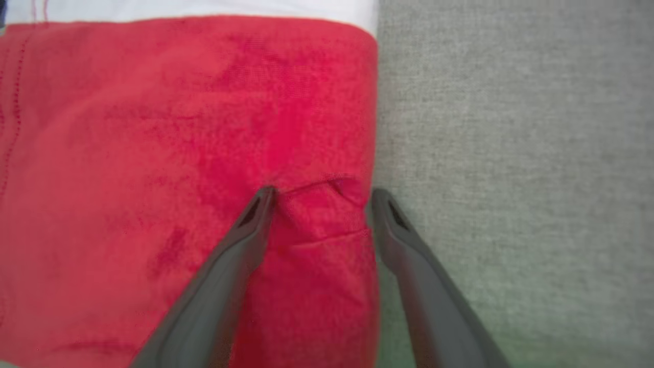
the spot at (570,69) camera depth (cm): 9
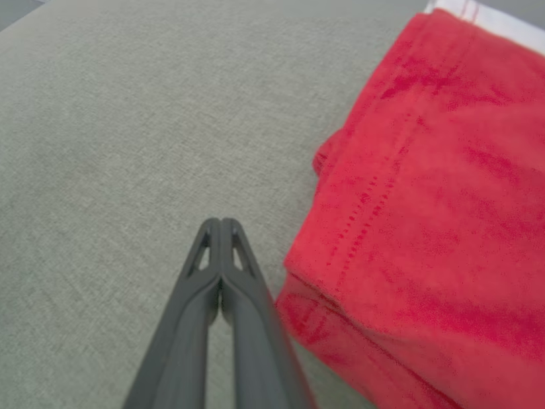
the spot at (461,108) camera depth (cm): 12
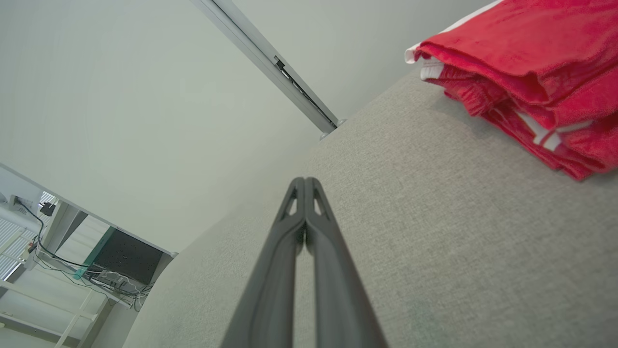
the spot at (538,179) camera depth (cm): 15
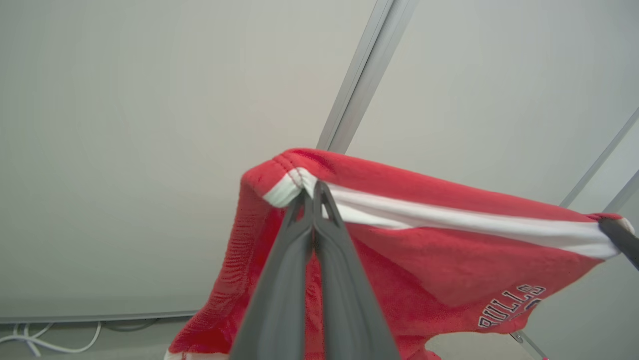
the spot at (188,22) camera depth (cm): 33
